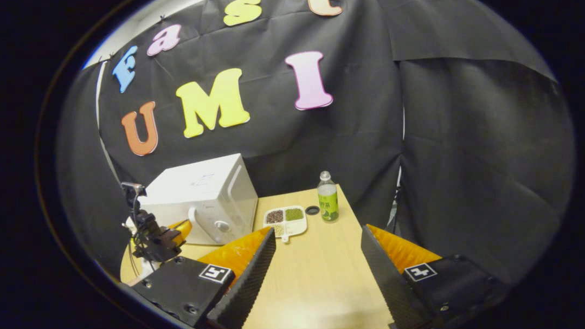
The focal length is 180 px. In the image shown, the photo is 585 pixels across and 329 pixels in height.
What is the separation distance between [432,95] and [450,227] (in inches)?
27.56

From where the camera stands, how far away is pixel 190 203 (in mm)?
432

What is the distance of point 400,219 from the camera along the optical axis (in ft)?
3.367

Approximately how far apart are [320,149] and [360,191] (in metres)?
0.378

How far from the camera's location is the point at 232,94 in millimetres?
699

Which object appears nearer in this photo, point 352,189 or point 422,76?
point 422,76

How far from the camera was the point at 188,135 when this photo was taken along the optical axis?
76.9cm

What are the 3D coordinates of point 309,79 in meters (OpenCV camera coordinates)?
(0.063, -0.417, 0.662)

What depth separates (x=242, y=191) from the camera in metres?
0.613

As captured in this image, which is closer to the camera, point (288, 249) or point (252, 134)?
point (288, 249)

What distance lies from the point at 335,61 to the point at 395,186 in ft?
2.954

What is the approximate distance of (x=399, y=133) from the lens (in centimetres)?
77.3

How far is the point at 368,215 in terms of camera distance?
107.3 centimetres

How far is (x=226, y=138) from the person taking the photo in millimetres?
787

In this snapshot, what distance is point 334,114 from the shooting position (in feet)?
2.438

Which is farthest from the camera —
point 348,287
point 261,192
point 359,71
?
point 261,192

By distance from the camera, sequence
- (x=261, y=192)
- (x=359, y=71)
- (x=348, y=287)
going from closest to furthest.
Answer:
(x=348, y=287), (x=359, y=71), (x=261, y=192)

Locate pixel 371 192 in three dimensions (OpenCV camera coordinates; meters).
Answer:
(0.476, 0.198, 0.964)

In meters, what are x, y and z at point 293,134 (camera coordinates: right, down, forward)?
(0.001, -0.156, 0.772)

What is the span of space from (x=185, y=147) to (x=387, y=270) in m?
0.971

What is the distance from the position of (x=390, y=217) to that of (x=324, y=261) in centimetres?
96.6

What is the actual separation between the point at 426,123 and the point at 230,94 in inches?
35.30

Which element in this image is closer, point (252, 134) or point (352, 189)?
point (252, 134)
